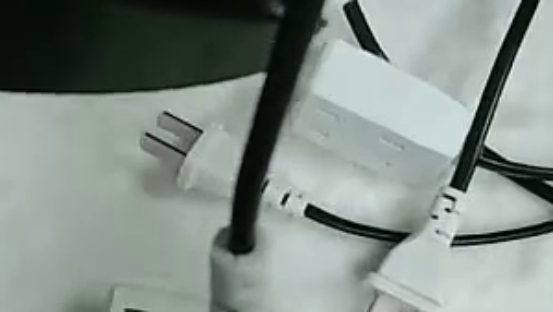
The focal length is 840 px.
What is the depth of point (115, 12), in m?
0.108
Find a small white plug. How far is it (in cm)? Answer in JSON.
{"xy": [411, 276], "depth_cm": 23.4}
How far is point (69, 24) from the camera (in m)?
0.105
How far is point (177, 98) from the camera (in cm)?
27.1
